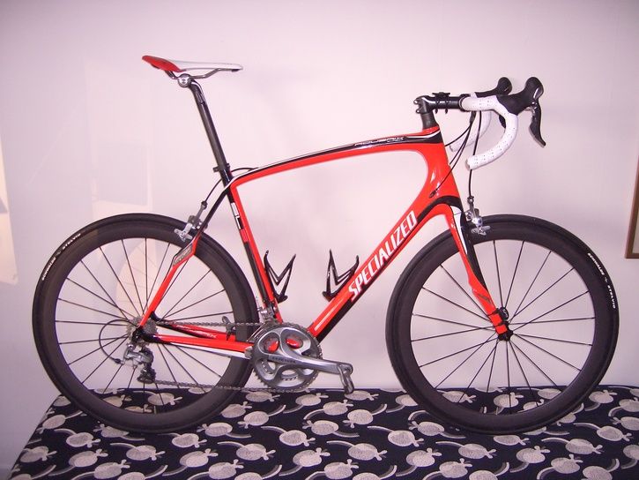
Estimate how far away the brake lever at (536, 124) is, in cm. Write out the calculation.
Edges: (536, 102), (542, 147)
True span ≈ 10.9 cm
Span in pixels = √((542 - 536)² + (147 - 102)²) = 45 px
Focal length ≈ 720 px
Distance from the camera = focal length · true span / span in pixels = 720 · 10.9 / 45 = 174.4 cm
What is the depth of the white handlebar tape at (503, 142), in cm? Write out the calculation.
Edges: (473, 97), (473, 170)
True span ≈ 18.6 cm
Span in pixels = 170 - 97 = 73 px
Distance from the camera = focal length · true span / span in pixels = 720 · 18.6 / 73 = 183.5 cm
